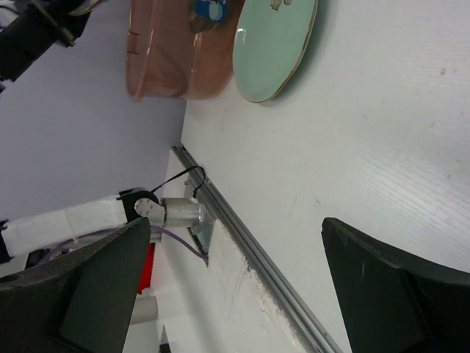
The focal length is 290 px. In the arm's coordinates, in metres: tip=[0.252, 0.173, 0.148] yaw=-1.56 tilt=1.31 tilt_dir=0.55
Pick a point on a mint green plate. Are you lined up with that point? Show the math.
Mint green plate: pixel (272, 38)
Where the gripper would land, going straight down: (419, 220)
Offset right in the image ≈ -0.178 m
Offset up in the image ≈ 0.257 m
Image right, in the arm's axes = (cos(yaw), sin(yaw)) = (cos(-1.56), sin(-1.56)) = (0.011, -1.000)
Image up, in the arm's axes = (-sin(yaw), cos(yaw)) = (1.000, 0.011)
Move = offset right × image right + offset up × image up = -0.178 × (0.011, -1.000) + 0.257 × (1.000, 0.011) = (0.255, 0.181) m
New position = tip + move = (0.252, 0.173) + (0.255, 0.181) = (0.507, 0.354) m
Distance to move = √(0.255² + 0.181²) = 0.313 m
Lined up (within 0.02 m)? 0.313 ≥ 0.02, so no
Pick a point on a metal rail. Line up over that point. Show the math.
Metal rail: pixel (311, 330)
Where the gripper would land, going straight down: (419, 220)
Offset right in the image ≈ -0.131 m
Offset up in the image ≈ -0.122 m
Image right, in the arm's axes = (cos(yaw), sin(yaw)) = (cos(-1.56), sin(-1.56)) = (0.011, -1.000)
Image up, in the arm's axes = (-sin(yaw), cos(yaw)) = (1.000, 0.011)
Move = offset right × image right + offset up × image up = -0.131 × (0.011, -1.000) + (-0.122) × (1.000, 0.011) = (-0.123, 0.130) m
New position = tip + move = (0.252, 0.173) + (-0.123, 0.130) = (0.129, 0.303) m
Distance to move = √((-0.123)² + 0.130²) = 0.179 m
Lined up before the move (within 0.02 m)? 0.179 ≥ 0.02, so no
